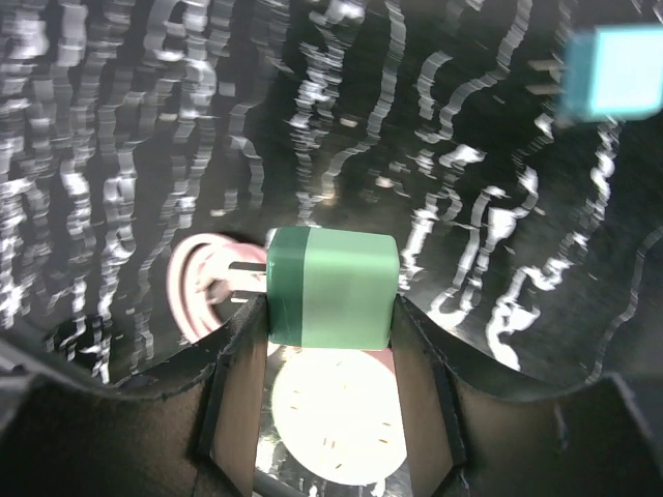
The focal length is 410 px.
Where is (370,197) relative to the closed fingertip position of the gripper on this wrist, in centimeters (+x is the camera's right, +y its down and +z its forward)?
(2.6, -5.8, 13.4)

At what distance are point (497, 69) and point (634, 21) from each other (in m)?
0.072

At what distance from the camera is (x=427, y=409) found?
0.090 m

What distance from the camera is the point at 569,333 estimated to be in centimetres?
24.9

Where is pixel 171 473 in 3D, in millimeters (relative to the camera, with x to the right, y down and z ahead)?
(-26, 35, 63)

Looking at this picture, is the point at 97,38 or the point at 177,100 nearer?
the point at 177,100

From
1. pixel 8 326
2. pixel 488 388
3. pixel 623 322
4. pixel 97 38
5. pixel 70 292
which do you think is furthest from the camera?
pixel 8 326

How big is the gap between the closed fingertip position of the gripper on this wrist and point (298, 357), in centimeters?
14.5

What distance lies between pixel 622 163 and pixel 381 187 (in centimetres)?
14.2

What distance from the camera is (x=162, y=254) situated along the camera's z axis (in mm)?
349

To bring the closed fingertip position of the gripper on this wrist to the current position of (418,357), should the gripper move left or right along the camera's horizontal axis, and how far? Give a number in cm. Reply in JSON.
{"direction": "right", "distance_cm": 2.2}

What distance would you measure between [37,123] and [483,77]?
0.400 meters

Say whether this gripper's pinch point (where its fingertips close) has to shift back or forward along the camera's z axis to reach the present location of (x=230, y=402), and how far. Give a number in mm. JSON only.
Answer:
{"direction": "back", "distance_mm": 61}

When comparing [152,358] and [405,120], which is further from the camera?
[152,358]

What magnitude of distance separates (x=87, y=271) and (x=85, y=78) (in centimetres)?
17.6

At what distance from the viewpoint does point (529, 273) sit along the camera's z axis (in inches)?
9.97

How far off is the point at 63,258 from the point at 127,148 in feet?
0.437

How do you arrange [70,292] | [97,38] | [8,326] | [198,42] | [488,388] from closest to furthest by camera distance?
1. [488,388]
2. [198,42]
3. [97,38]
4. [70,292]
5. [8,326]

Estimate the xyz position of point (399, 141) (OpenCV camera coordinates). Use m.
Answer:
(0.043, -0.075, 0.273)

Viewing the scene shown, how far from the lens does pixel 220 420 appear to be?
0.264ft

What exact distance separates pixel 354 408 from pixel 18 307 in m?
0.379

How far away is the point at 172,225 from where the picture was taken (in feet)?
1.122

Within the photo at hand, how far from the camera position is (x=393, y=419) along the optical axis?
262 millimetres

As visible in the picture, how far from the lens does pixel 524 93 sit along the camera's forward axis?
24.5cm

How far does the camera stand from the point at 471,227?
0.861 ft

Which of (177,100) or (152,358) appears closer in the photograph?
(177,100)

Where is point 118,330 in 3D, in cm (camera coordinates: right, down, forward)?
(-20.2, 7.3, 37.5)
